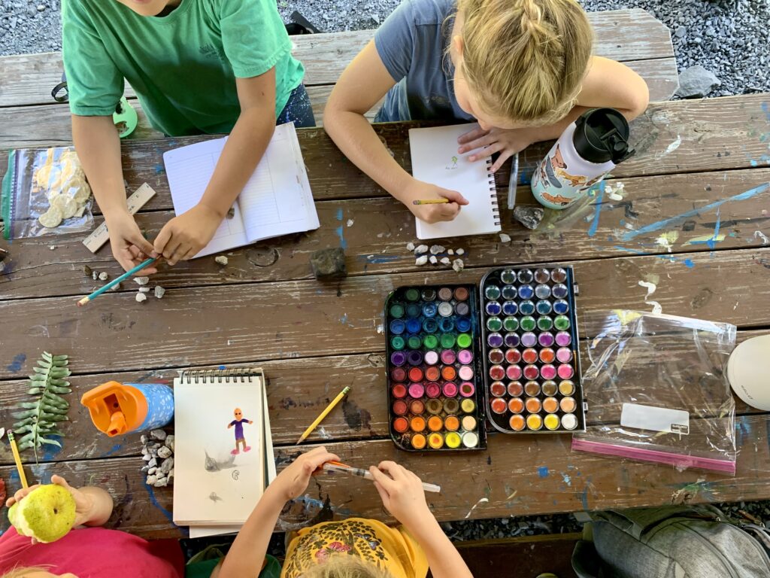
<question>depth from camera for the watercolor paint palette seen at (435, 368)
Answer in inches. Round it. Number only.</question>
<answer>38</answer>
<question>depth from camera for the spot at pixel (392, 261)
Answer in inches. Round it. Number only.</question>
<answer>39</answer>
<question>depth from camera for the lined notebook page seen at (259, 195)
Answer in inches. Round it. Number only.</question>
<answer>40</answer>
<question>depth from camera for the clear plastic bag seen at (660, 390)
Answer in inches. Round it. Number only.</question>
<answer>37</answer>
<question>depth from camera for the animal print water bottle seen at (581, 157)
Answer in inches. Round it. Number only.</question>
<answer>33</answer>
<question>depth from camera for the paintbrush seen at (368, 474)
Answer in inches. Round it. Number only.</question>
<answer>35</answer>
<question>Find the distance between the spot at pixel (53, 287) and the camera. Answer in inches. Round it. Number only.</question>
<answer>39</answer>
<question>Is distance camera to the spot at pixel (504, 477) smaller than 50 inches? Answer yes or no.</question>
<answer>yes</answer>
